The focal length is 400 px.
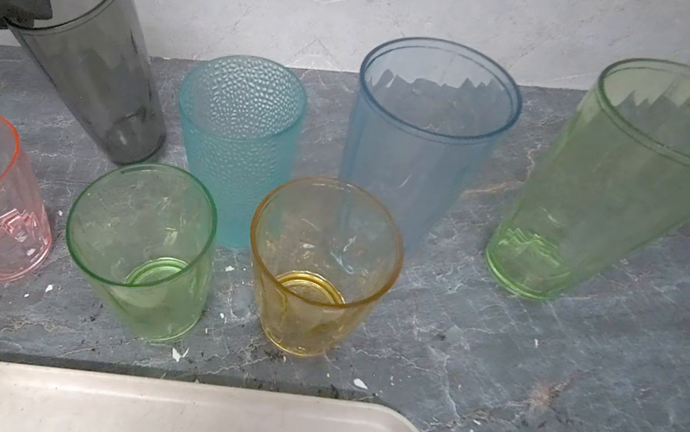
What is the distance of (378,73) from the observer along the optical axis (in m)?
0.26

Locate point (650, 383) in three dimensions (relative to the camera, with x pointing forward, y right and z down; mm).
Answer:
(331, 201, 110)

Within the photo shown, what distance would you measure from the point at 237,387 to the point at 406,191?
15.5 cm

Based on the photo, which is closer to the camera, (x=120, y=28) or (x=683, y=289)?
(x=120, y=28)

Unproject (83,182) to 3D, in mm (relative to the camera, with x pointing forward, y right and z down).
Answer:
(318, -230, -30)

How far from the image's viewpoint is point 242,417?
237mm

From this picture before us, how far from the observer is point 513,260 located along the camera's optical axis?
1.102 ft

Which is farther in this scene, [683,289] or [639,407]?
[683,289]

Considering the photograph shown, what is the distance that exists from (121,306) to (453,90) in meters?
0.23

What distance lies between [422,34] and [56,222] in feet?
1.37

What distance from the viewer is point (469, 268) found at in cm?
35.7

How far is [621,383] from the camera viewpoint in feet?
1.07

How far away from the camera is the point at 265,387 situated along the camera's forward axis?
25.6 cm

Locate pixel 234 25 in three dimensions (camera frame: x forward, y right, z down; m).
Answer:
(0.456, -0.126, -0.197)

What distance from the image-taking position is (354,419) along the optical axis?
0.833 ft

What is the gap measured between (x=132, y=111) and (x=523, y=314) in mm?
332

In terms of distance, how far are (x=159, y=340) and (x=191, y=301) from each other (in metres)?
0.06

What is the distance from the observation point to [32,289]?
0.25 m

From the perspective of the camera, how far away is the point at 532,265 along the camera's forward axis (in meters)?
0.33

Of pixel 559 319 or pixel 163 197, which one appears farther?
pixel 559 319

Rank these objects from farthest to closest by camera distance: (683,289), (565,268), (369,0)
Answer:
(369,0) → (683,289) → (565,268)

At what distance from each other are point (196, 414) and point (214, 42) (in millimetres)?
387

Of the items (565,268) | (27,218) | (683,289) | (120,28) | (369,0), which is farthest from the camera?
(369,0)
